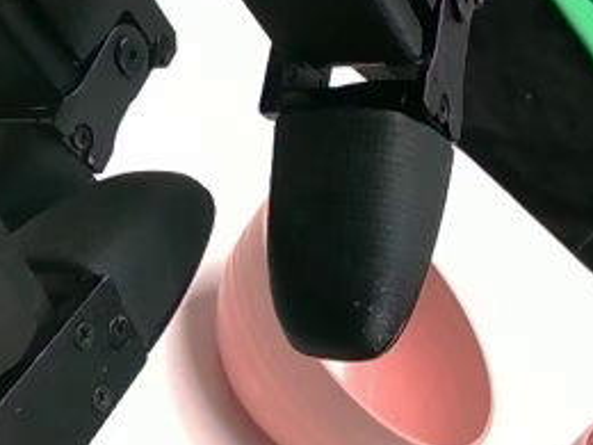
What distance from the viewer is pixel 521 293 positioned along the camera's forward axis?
601 millimetres

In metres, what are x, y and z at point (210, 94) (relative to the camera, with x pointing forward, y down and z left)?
(0.463, -0.066, 0.044)

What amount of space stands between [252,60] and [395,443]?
0.29 meters

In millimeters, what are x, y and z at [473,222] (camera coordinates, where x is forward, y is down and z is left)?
(619, -1, -121)

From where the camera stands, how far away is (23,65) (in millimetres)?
129

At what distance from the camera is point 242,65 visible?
51.0cm

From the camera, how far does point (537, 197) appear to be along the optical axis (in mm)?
1071

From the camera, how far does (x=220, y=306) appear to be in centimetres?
31.2

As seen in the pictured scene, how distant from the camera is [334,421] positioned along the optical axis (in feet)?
0.95

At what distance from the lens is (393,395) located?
0.36 m

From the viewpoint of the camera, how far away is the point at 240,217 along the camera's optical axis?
0.41m

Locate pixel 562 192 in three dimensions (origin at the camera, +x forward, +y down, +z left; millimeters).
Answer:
(1065, -36, -317)

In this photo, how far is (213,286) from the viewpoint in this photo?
1.209 ft
